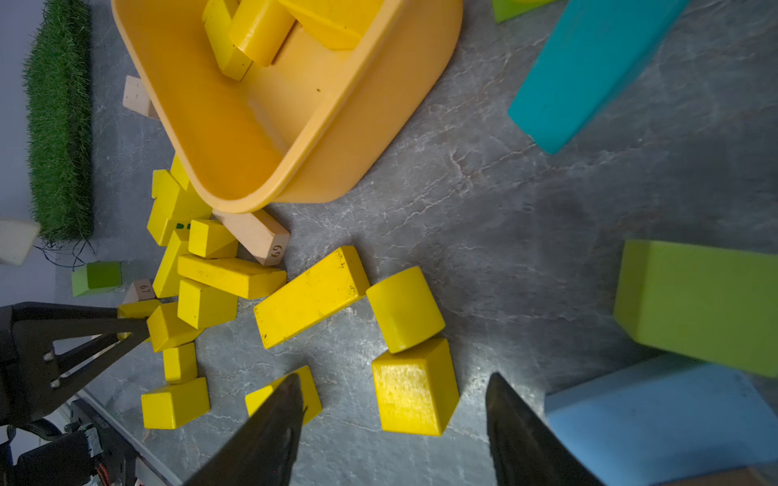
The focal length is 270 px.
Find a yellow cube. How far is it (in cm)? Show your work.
Position in the image: (174, 403)
Opposite edges: (142, 414), (208, 397)
Size in pixels = sqrt((208 - 142)^2 + (414 - 397)^2) = 68 px
Physical size ≈ 5.9 cm
Distance = focal length * physical size / size in pixels = 270 * 5.9 / 68 = 23.4 cm
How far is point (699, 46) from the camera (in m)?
0.10
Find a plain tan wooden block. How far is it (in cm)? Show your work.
Position in the image: (255, 228)
Opposite edges: (240, 242), (269, 214)
Size in pixels = sqrt((269 - 240)^2 + (242 - 214)^2) = 40 px
Physical size ≈ 2.9 cm
Distance = focal length * physical size / size in pixels = 270 * 2.9 / 40 = 19.6 cm
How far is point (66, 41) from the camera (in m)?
0.38
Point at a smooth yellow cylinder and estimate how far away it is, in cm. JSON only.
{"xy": [263, 22], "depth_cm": 17.6}
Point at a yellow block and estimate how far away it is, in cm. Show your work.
Position in the image: (333, 284)
Opposite edges: (298, 276), (322, 320)
Size in pixels = sqrt((322 - 298)^2 + (320 - 276)^2) = 50 px
Physical size ≈ 3.0 cm
Distance = focal length * physical size / size in pixels = 270 * 3.0 / 50 = 16.2 cm
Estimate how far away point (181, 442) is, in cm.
27.2
